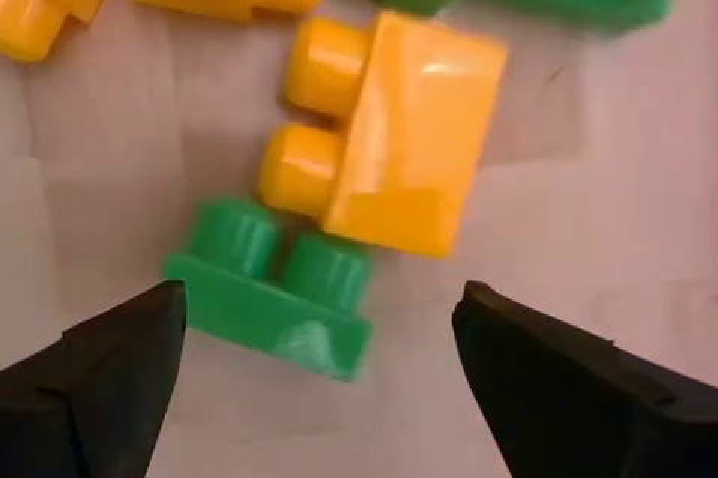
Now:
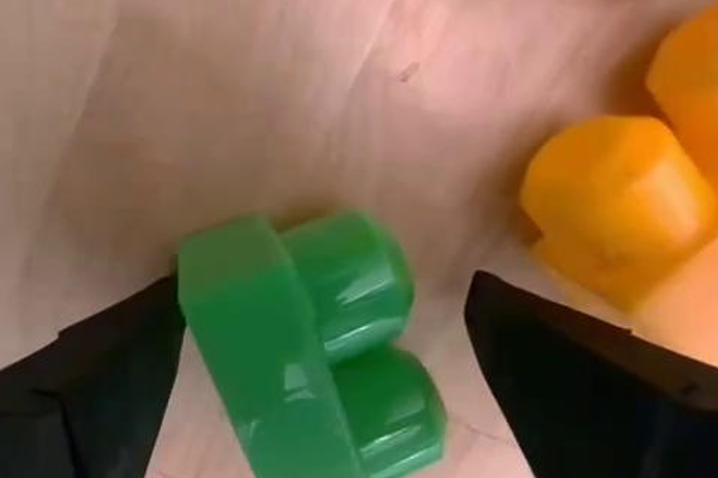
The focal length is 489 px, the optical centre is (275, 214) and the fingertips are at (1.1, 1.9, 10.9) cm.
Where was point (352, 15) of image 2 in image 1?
[160, 117]
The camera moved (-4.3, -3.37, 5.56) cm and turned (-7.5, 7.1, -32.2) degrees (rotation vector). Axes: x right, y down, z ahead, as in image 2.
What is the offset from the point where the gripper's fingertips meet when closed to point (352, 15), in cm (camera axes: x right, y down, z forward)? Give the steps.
In image 1: (160, 117)
Lens distortion: small
With the camera's turn undone = (160, 117) rotated by (7.5, -7.1, 32.2) degrees = (185, -21)
Disparity in x = 185 - 352 = -167 px
Pixels from centre = 185 - 275 = -90 px
Depth = (focal length · move right - pixels from centre · move ahead) / disparity = (489 · (-4.3) - (-90) · 5.56) / (-167) = (-2102.7 - (-500.4)) / (-167) = -1602.3 / (-167) = 9.6 cm
Right of the camera = (x - centre x) · depth / focal length = (352 - 275) · 9.6 / 489 = 1.5 cm
Down from the camera = (y - centre y) · depth / focal length = (15 - 214) · 9.6 / 489 = -3.9 cm
From the fingertips = (right, down, depth) - fingertips = (1.5, -3.9, 9.6) - (1.1, 1.9, 10.9) = (0.4, -5.8, -1.3) cm
Between the fingers? no
